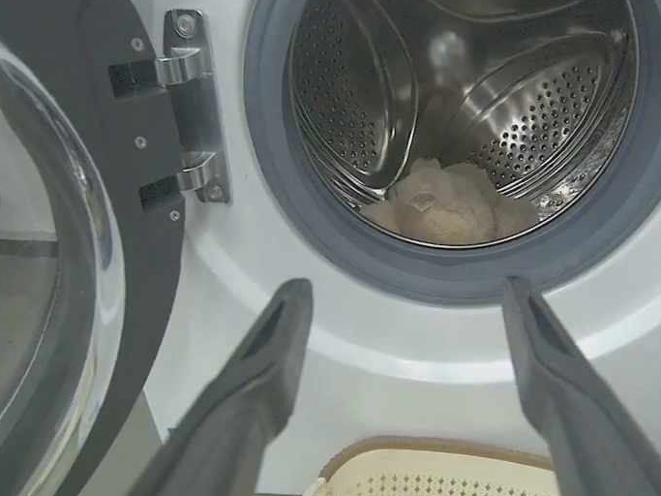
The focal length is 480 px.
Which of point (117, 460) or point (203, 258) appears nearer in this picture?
point (203, 258)

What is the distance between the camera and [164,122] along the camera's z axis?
1.106 feet

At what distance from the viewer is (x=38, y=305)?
0.301 metres

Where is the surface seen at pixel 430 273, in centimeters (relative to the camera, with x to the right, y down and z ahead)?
(9.1, 2.4, 43.2)

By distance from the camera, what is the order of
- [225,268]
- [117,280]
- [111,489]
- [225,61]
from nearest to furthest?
1. [117,280]
2. [225,61]
3. [225,268]
4. [111,489]

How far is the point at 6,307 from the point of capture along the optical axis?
0.979 feet

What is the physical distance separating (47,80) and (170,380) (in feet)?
1.055

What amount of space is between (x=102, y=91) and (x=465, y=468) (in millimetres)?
462

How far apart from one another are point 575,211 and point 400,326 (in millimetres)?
201

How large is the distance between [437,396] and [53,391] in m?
0.320

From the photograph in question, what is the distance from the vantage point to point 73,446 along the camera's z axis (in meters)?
0.249

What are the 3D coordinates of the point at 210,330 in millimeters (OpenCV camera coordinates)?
(-109, 77, 464)

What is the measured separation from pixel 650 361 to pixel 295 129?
383 millimetres

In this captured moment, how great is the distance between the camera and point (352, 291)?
1.445 feet

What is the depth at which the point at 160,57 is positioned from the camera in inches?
14.29

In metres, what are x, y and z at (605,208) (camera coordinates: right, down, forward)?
(0.235, -0.035, 0.376)

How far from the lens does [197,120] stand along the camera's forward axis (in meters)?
0.381

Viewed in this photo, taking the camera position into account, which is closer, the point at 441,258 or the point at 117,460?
the point at 441,258

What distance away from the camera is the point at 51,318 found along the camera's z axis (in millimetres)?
299

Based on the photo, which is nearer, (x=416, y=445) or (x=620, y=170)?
(x=620, y=170)

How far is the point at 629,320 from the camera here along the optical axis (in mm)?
393

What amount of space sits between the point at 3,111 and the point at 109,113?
0.091 m

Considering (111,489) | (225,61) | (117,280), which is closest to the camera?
(117,280)
